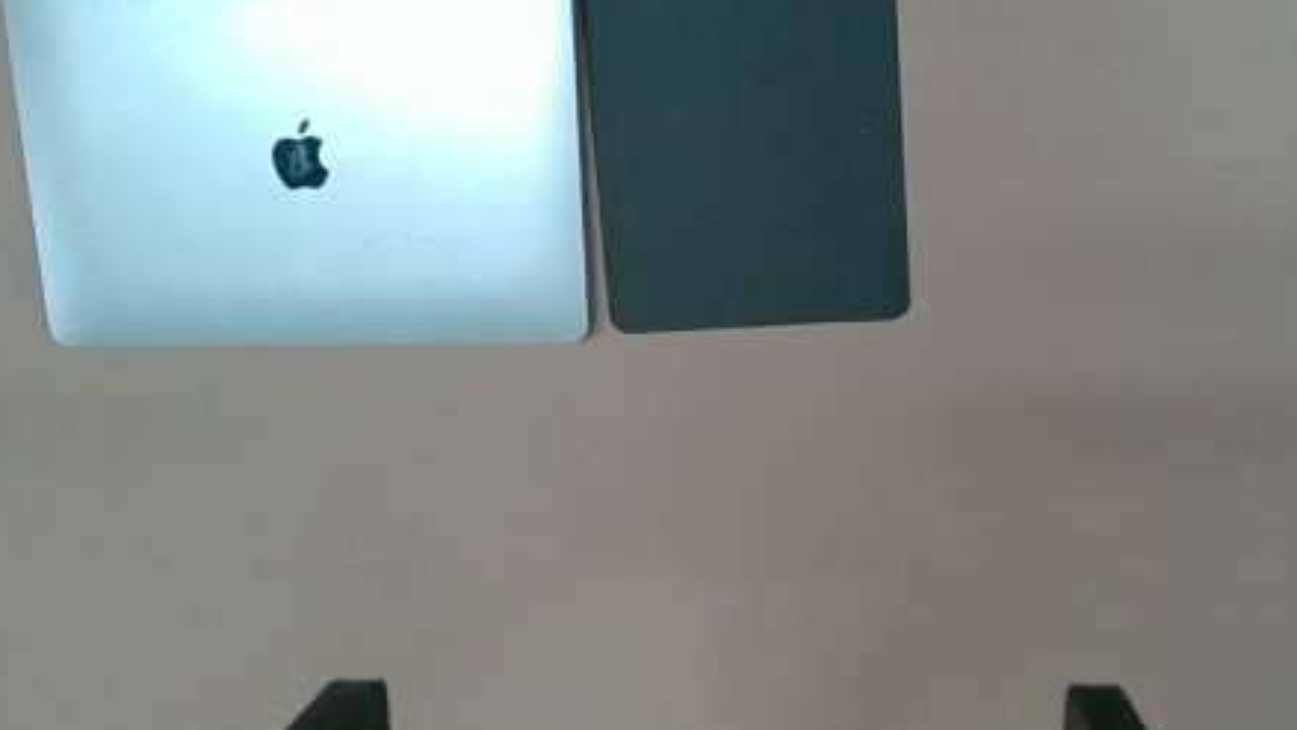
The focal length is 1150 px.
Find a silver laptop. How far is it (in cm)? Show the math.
Location: (293, 143)
Endpoints: (26, 153), (578, 139)
Span in pixels = sqrt((578 - 26)^2 + (153 - 139)^2) = 552 px
Real span ≈ 30.5 cm
Distance = focal length * real span / span in pixels = 1150 * 30.5 / 552 = 63.5 cm
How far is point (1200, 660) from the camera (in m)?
0.657
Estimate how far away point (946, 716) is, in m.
0.669
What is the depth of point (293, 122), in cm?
60.7
